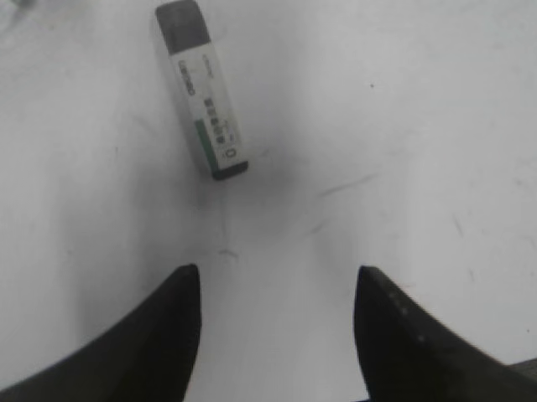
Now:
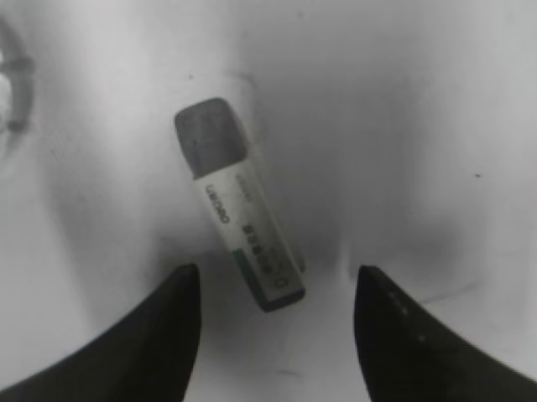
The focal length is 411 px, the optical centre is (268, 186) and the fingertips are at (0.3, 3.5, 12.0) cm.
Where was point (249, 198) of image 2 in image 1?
[211, 76]
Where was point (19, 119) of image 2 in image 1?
out of view
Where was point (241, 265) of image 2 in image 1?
[200, 134]
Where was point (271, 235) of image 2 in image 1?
[226, 110]
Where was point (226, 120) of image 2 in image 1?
[197, 14]
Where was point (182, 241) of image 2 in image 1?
[152, 123]
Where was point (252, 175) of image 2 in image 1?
[214, 58]
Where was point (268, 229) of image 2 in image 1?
[224, 104]
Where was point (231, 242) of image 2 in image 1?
[194, 112]
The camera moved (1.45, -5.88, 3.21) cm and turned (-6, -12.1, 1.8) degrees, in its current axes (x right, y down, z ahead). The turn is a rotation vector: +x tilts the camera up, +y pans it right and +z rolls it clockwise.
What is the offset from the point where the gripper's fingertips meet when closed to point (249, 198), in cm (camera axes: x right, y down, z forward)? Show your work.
Match in image 1: (211, 76)
Lens distortion: small
With the camera's turn undone = (211, 76) rotated by (6, 12.1, -1.8) degrees = (294, 30)
Disparity in y = 30 - 198 = -168 px
Pixels from centre = 30 - 186 = -156 px
Depth = (focal length * move down - pixels from centre * move ahead) / disparity = (411 * (-5.88) - (-156) * 3.21) / (-168) = (-2416.68 - (-500.76)) / (-168) = -1915.92 / (-168) = 11.4 cm
Right of the camera = (x - centre x) * depth / focal length = (249 - 268) * 11.4 / 411 = -0.5 cm
Down from the camera = (y - centre y) * depth / focal length = (198 - 186) * 11.4 / 411 = 0.3 cm
From the fingertips = (right, down, depth) - fingertips = (-0.5, 0.3, 11.4) - (0.3, 3.5, 12.0) = (-0.8, -3.2, -0.6) cm
Between the fingers? no
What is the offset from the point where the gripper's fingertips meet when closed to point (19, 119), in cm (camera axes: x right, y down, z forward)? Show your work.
Match in image 1: out of view, so can't triangulate
Depth: about 11.1 cm
Right of the camera = (x - centre x) * depth / focal length = (19 - 268) * 11.1 / 411 = -6.7 cm
Down from the camera = (y - centre y) * depth / focal length = (119 - 186) * 11.1 / 411 = -1.8 cm
From the fingertips = (right, down, depth) - fingertips = (-6.7, -1.8, 11.1) - (0.3, 3.5, 12.0) = (-7.0, -5.3, -0.9) cm
Between the fingers? no
